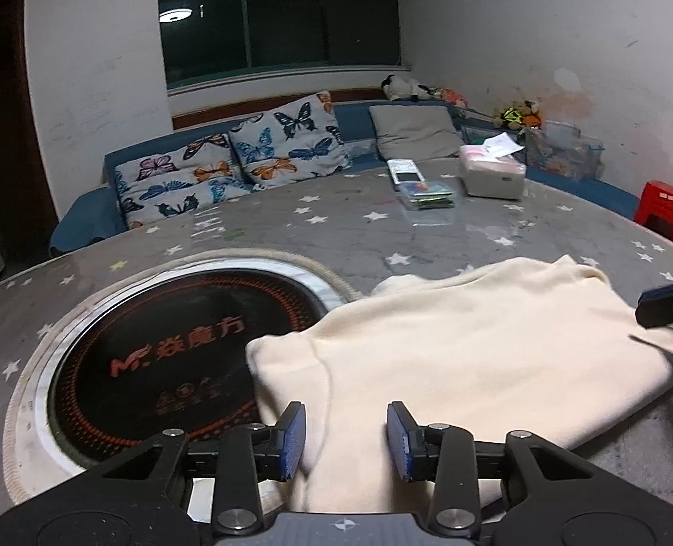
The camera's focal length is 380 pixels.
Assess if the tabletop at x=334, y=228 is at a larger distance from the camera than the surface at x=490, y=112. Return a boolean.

False

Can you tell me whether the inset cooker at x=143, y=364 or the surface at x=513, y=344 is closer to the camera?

The surface at x=513, y=344.

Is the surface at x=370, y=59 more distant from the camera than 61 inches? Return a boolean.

True

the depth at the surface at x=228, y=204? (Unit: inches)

22 inches.

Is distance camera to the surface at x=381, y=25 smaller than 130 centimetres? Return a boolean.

False

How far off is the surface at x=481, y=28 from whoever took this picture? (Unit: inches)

85 inches.

